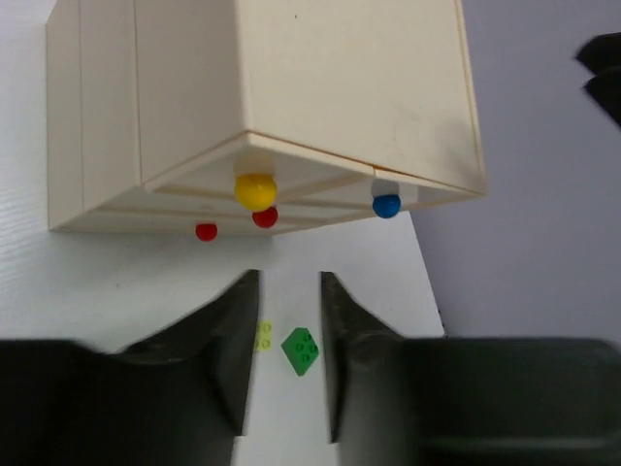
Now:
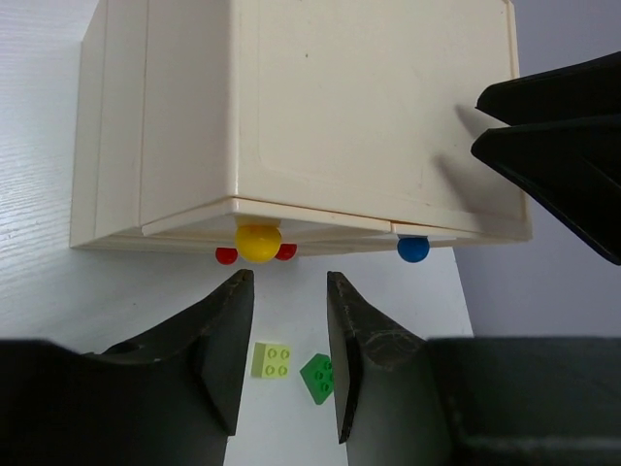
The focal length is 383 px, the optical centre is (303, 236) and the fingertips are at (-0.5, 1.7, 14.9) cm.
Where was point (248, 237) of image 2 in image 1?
[248, 185]
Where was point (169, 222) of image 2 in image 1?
[177, 172]
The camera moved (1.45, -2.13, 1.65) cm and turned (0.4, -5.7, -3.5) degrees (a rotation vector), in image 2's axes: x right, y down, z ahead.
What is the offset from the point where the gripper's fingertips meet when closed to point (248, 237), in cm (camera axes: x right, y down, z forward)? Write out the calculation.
In image 1: (248, 185)
Lens distortion: small
Corrected for the turn = (248, 185) rotated by (-0.4, 5.7, 3.5) degrees = (290, 186)
Parallax in y = 186 - 237 = -51 px
Pixels from centre = 186 - 236 = -50 px
Depth = (focal length * move down - pixels from centre * move ahead) / parallax = (383 * (-2.13) - (-50) * 1.65) / (-51) = (-815.79 - (-82.5)) / (-51) = -733.29 / (-51) = 14.4 cm
Right of the camera = (x - centre x) * depth / focal length = (248 - 303) * 14.4 / 383 = -2.1 cm
Down from the camera = (y - centre y) * depth / focal length = (237 - 236) * 14.4 / 383 = 0.0 cm
From the fingertips = (right, down, depth) - fingertips = (-2.1, 0.0, 14.4) - (-0.5, 1.7, 14.9) = (-1.6, -1.7, -0.5) cm
Between the fingers? maybe
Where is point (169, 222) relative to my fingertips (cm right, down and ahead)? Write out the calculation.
In image 1: (177, 172)
Lens distortion: small
Corrected for the turn = (177, 172) rotated by (-0.4, 5.7, 3.5) degrees = (222, 170)
Parallax in x = 222 - 169 = 53 px
Pixels from centre = 222 - 303 = -81 px
Depth = (focal length * move right - pixels from centre * move ahead) / parallax = (383 * 1.45 - (-81) * 1.65) / 53 = (555.35 - (-133.65)) / 53 = 689 / 53 = 13.0 cm
Right of the camera = (x - centre x) * depth / focal length = (169 - 303) * 13.0 / 383 = -4.5 cm
Down from the camera = (y - centre y) * depth / focal length = (222 - 236) * 13.0 / 383 = -0.5 cm
From the fingertips = (right, down, depth) - fingertips = (-4.5, -0.5, 13.0) - (-0.5, 1.7, 14.9) = (-4.0, -2.2, -1.9) cm
Between the fingers? no
